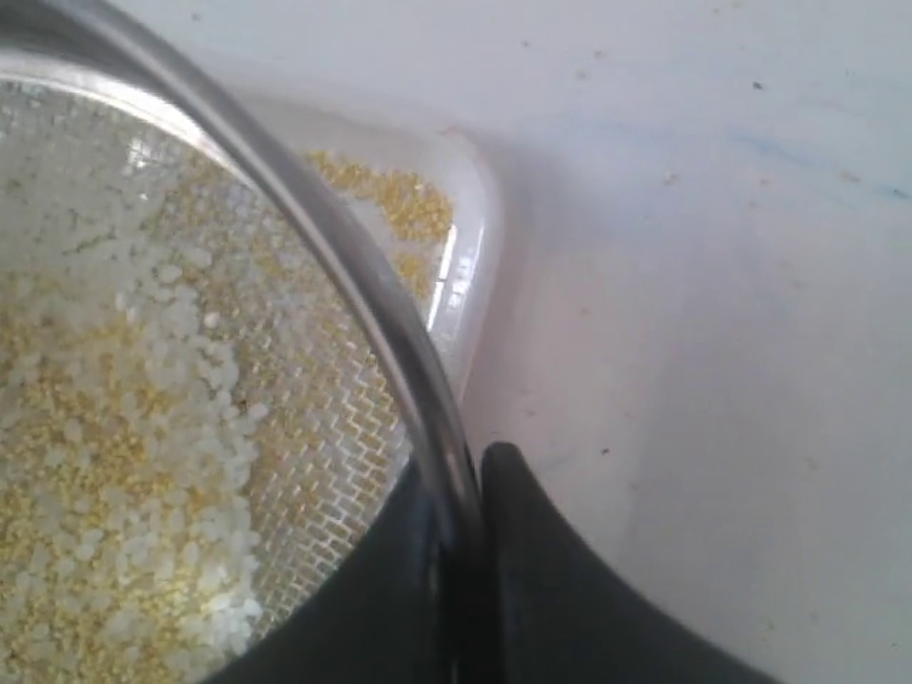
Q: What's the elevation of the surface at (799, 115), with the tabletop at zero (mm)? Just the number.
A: 0
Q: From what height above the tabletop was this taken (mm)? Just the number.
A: 198
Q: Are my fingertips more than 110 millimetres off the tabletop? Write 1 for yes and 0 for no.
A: 0.
